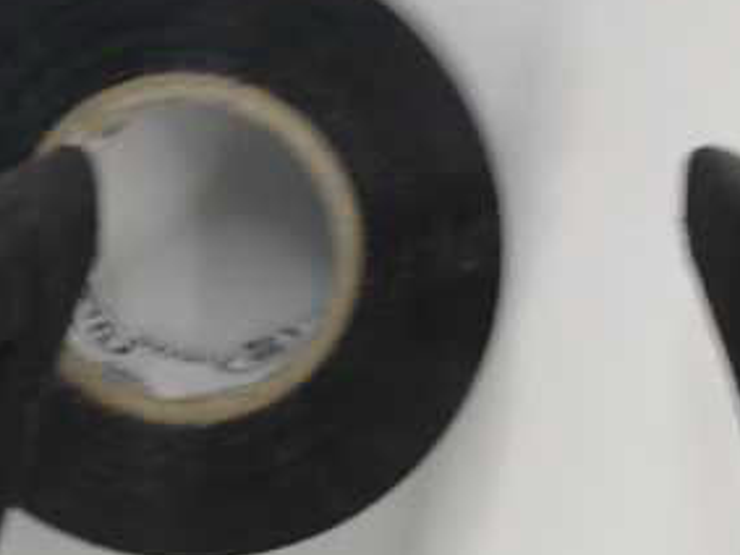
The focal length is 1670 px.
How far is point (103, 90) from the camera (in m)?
0.173
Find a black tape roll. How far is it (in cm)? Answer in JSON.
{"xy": [124, 6], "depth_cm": 17.2}
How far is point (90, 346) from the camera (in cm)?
17.9
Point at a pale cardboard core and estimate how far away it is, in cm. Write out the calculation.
Position in the image: (223, 286)
Edges: (190, 74), (223, 421)
Span in the image = sqrt((223 - 190)**2 + (421 - 74)**2) = 349 px
Real span ~ 3.7 cm
Depth = focal length * real span / span in the image = 1670 * 3.7 / 349 = 17.7 cm
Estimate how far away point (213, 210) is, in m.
0.189
